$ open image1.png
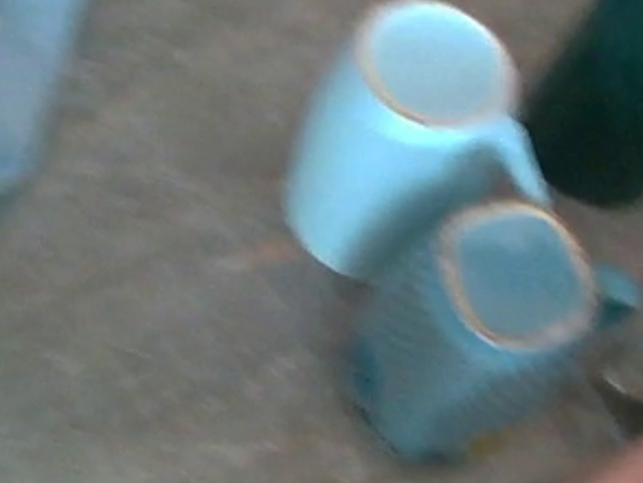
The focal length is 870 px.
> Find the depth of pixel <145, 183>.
It's roughly 15.2 inches from the lens.
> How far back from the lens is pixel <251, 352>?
About 14.1 inches from the camera.
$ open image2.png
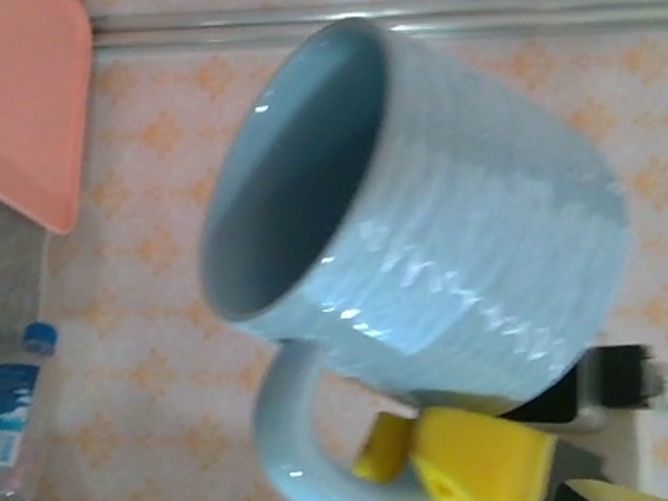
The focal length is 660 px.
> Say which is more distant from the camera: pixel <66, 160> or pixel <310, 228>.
Pixel <66, 160>.
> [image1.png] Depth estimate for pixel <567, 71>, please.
The depth is 14.8 inches.
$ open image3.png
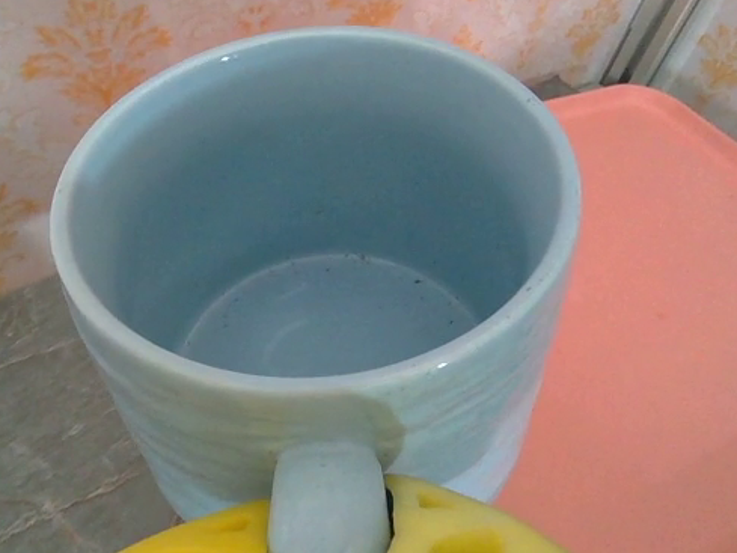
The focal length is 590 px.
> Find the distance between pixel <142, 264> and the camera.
It's about 4.9 inches away.
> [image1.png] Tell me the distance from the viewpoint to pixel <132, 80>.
Somewhere near 16.0 inches.
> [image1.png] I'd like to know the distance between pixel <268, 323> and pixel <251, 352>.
Looks like 0.6 inches.
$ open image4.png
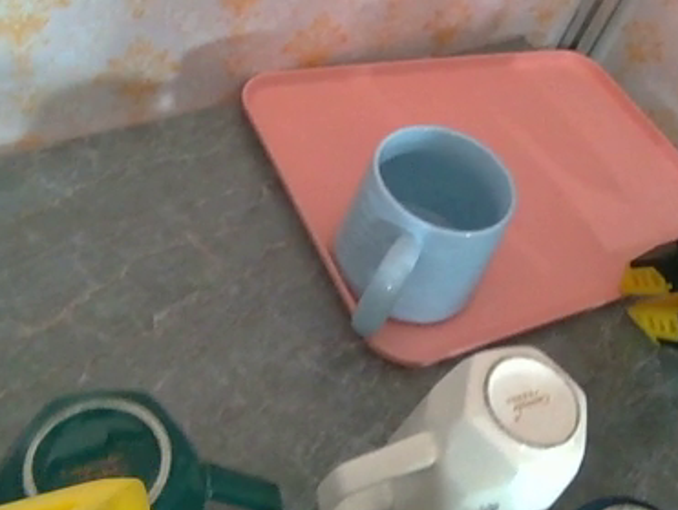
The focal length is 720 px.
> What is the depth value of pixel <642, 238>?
Depth: 22.3 inches.
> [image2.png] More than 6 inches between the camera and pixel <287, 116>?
yes
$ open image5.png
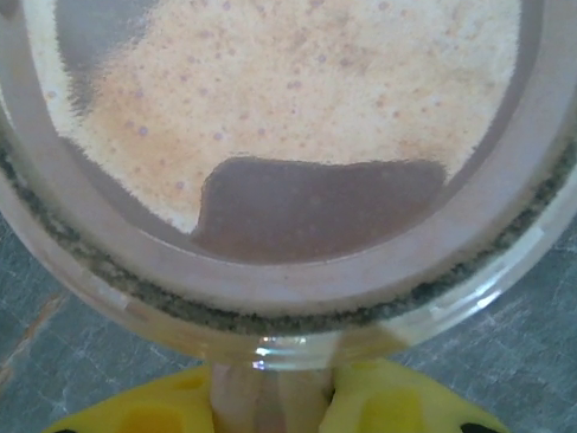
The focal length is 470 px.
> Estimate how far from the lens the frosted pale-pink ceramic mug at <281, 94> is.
Close to 2.2 inches.
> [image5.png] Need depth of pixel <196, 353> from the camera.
It's 2.1 inches away.
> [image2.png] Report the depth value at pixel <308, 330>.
Approximately 6.4 inches.
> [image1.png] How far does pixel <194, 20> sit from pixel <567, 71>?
approx 7.0 inches
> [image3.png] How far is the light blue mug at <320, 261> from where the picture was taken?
Maybe 6.4 inches.
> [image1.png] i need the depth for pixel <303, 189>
Close to 14.2 inches.
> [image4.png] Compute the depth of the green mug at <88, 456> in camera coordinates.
About 10.2 inches from the camera.
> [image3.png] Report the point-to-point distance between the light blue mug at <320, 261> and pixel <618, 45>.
Approximately 17.2 inches.
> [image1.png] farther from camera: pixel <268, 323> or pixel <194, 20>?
pixel <194, 20>
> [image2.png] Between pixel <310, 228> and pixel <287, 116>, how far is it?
My estimate is 1.6 inches.
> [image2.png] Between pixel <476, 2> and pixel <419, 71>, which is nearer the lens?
It's pixel <419, 71>.
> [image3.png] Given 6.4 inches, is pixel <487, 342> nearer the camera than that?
yes
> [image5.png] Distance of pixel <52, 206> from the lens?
Looks like 2.0 inches.
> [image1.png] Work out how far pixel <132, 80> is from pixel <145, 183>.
roughly 2.1 inches
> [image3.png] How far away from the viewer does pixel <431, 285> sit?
Approximately 6.2 inches.
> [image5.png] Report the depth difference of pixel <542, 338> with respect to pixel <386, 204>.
Estimated 4.4 inches.
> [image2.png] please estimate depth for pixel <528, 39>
Depth: 31.0 inches.
